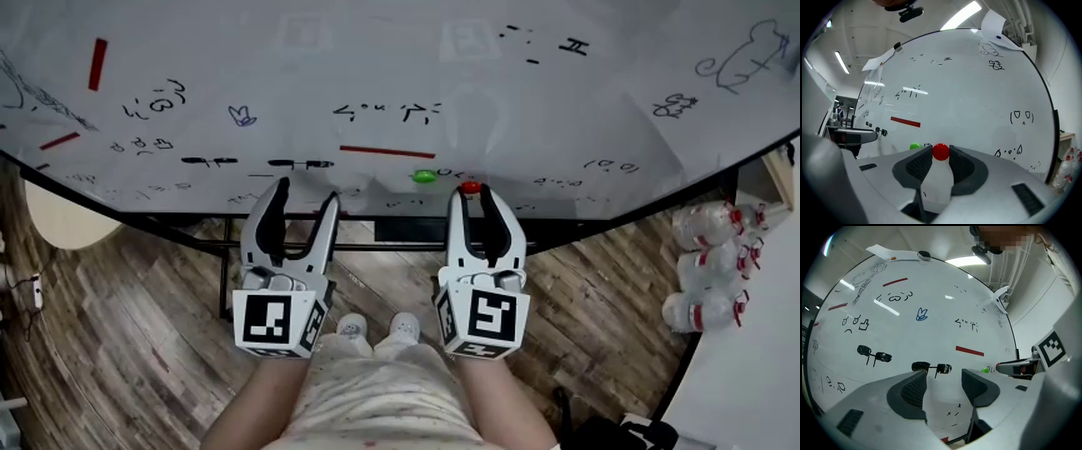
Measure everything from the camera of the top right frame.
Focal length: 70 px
Tell me how far into the scene the small round red magnet at x=941, y=151 sits, measured from the camera.
0.103 m
Now find how far the point at x=916, y=78 is from the small round red magnet at x=941, y=151.
0.198 m
Is the distance from the camera to the point at x=917, y=106 smaller than the distance from the camera to the point at x=1001, y=128? True or false?
False
Hey, which is nearer the camera, the point at x=916, y=78 or the point at x=950, y=90?
The point at x=950, y=90
